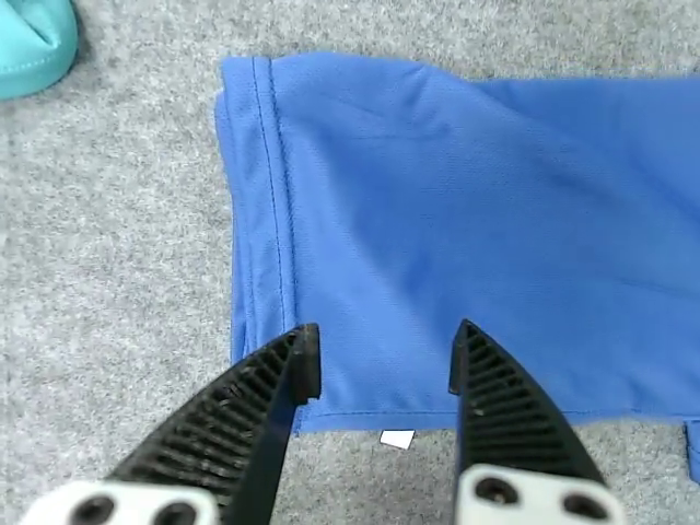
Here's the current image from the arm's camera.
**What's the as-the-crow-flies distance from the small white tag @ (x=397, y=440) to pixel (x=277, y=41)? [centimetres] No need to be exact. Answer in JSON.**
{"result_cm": 18}

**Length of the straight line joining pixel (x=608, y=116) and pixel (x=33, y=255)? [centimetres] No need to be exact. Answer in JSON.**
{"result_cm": 24}

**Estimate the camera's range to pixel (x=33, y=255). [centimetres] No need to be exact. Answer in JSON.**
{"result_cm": 20}

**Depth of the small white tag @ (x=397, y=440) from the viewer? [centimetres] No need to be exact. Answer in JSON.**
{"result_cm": 22}

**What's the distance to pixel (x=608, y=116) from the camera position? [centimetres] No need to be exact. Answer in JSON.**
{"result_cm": 21}

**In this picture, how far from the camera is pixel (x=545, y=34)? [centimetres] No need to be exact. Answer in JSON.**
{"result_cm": 20}

